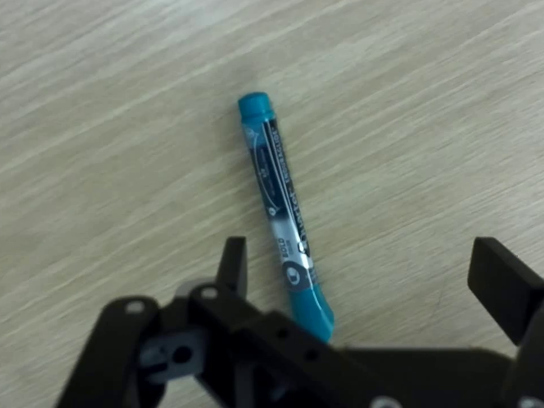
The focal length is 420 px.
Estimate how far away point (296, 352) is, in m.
0.085
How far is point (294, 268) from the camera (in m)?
0.204
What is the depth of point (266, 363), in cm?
8.6
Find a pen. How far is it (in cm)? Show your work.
Location: (312, 312)
Endpoints: (270, 222), (300, 213)
Size in the image = sqrt((300 - 270)**2 + (222 - 213)**2) = 31 px
True size ~ 1.5 cm
Depth = focal length * true size / size in the image = 420 * 1.5 / 31 = 20.3 cm
